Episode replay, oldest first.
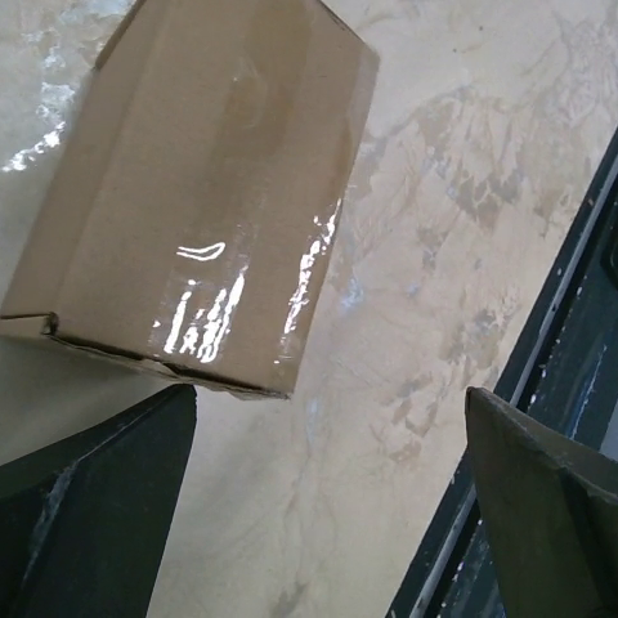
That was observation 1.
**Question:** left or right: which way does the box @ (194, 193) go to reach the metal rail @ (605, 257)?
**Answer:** right

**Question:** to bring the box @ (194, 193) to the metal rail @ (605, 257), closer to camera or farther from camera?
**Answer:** farther

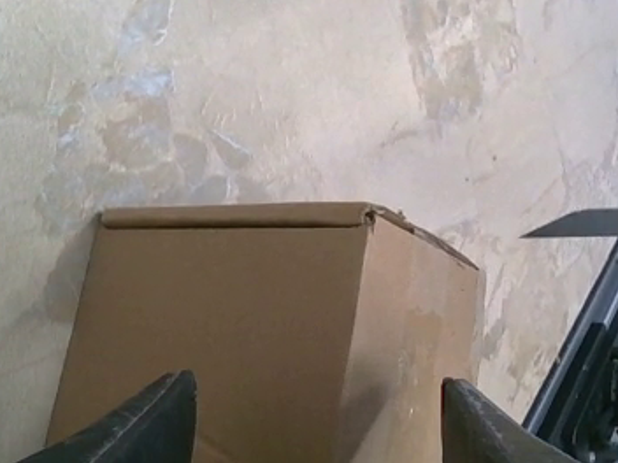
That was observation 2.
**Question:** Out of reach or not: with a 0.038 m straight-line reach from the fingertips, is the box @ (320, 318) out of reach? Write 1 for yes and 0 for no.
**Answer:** 0

